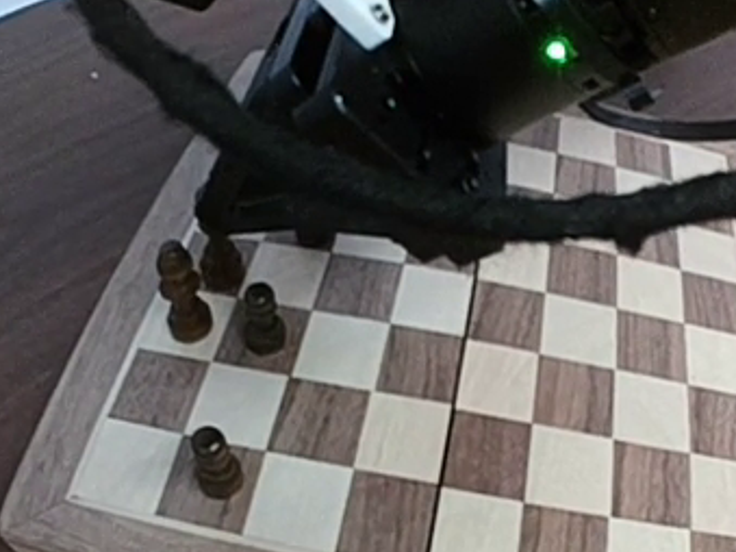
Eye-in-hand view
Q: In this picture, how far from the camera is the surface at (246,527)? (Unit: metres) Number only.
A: 0.218
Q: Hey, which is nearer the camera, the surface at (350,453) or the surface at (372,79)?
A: surface at (372,79)
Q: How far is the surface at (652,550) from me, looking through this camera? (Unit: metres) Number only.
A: 0.213
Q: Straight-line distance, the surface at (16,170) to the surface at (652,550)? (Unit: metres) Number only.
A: 0.358
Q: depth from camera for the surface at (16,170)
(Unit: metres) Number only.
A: 0.370
